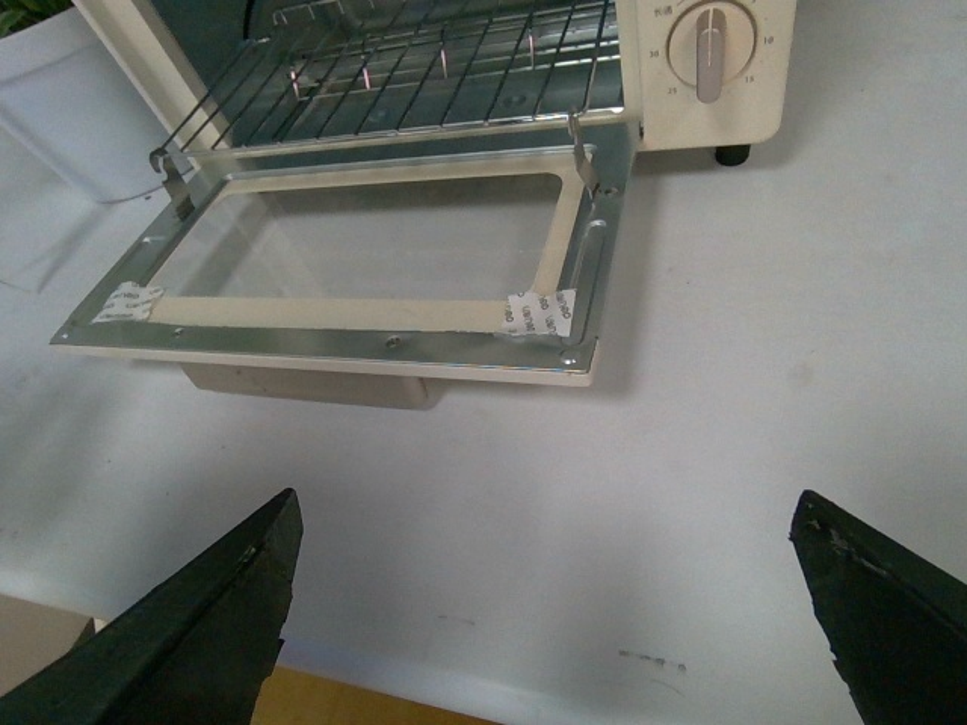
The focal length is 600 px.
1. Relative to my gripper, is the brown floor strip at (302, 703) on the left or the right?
Left
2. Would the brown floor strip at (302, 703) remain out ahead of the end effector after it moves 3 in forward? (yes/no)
No
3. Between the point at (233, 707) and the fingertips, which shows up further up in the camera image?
The fingertips
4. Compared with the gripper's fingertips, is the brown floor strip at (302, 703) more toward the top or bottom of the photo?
Bottom
